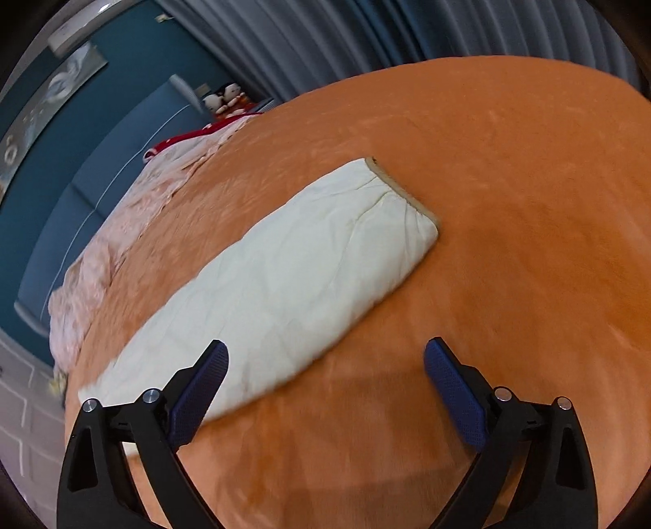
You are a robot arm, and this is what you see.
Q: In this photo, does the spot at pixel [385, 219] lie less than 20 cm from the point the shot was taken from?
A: yes
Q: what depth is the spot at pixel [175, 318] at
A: 21.1 cm
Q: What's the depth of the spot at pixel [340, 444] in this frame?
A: 9.8 cm
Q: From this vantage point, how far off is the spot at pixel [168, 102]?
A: 110.9 cm
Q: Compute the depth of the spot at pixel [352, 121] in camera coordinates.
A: 31.4 cm
